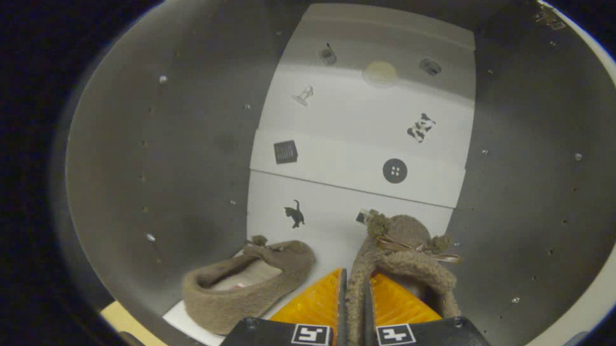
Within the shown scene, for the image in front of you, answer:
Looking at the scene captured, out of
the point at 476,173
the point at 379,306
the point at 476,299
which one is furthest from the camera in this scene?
the point at 476,173

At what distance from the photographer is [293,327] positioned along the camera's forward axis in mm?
60

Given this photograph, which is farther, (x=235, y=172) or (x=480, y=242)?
(x=235, y=172)

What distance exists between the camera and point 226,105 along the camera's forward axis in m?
0.244

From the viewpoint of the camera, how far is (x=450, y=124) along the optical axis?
26.2 centimetres

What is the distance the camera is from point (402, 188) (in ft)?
0.941

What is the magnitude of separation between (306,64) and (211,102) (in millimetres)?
193

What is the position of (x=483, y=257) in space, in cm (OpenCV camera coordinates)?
(19.6, 11.2, 15.0)

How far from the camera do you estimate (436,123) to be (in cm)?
26.9

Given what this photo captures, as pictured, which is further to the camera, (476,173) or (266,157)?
(266,157)

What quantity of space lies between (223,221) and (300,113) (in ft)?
0.744

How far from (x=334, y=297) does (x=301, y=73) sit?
0.361 metres

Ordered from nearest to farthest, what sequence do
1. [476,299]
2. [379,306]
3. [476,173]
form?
[379,306] < [476,299] < [476,173]

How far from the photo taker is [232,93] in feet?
0.805

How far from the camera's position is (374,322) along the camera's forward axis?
6.6 cm

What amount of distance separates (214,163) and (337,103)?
0.210m

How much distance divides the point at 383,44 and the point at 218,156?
0.341 meters

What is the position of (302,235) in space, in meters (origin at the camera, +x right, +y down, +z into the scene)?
(-0.013, 0.118, 0.331)

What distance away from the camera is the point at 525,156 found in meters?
0.119

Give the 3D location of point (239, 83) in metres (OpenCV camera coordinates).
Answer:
(-0.103, -0.144, 0.251)

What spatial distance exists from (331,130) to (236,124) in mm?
146

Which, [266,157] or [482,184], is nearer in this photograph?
[482,184]

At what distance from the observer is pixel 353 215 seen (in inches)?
12.13
